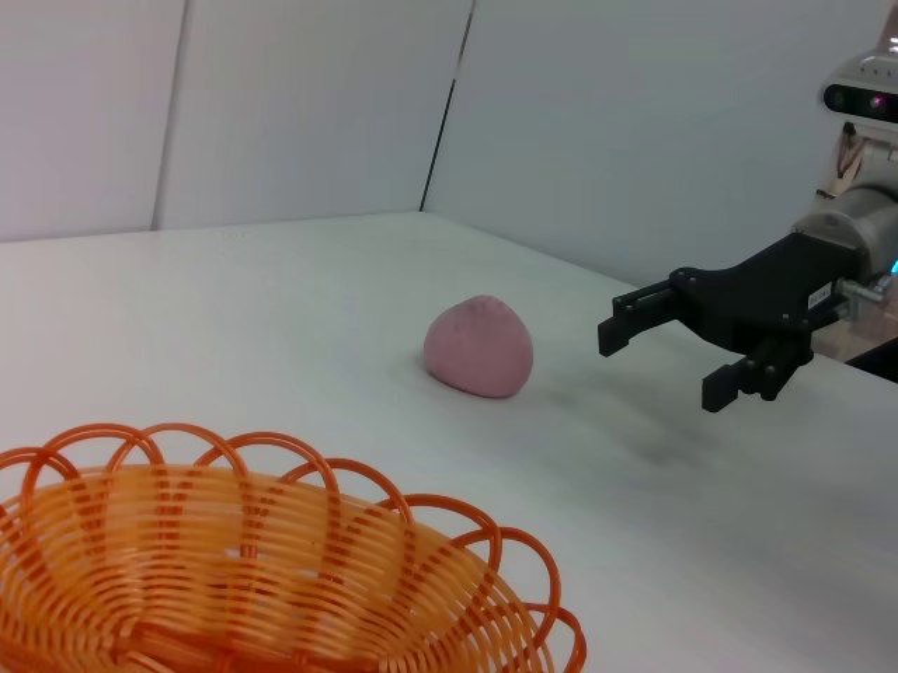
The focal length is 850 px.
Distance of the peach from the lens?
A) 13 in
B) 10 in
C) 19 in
C

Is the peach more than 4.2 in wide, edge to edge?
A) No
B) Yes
A

